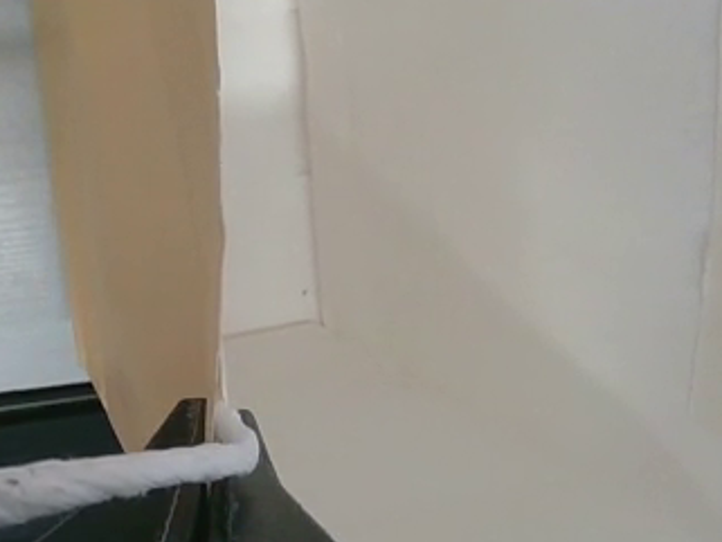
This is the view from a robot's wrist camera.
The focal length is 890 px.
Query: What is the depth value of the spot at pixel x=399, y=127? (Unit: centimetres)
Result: approx. 34.5 cm
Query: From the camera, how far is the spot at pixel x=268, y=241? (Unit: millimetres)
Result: approx. 394 mm
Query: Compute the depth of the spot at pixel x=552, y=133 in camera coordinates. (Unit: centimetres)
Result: approx. 29.6 cm
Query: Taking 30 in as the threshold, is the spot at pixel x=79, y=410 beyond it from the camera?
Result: no
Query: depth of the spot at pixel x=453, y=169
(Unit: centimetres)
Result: approx. 32.8 cm
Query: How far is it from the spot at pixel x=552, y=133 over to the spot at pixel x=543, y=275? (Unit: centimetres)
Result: approx. 4.7 cm
